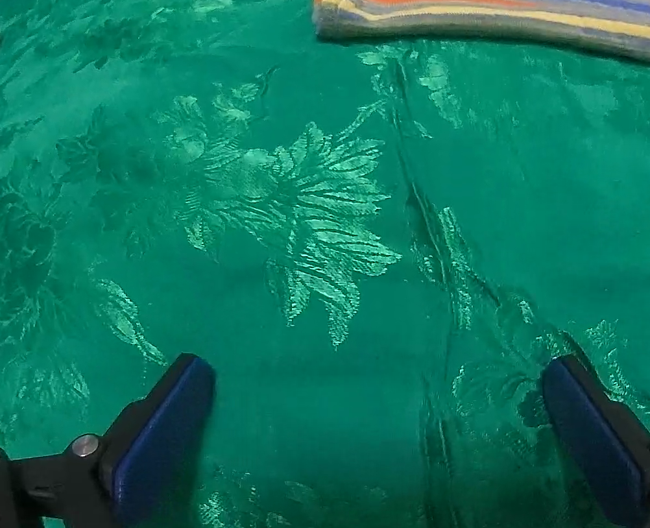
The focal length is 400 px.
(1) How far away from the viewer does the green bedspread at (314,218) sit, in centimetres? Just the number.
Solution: 13.4
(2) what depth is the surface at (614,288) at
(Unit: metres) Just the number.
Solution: 0.114
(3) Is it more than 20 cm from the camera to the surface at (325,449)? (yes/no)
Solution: No.
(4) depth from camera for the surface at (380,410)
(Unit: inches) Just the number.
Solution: 4.2
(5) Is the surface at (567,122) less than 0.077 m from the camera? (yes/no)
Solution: No.
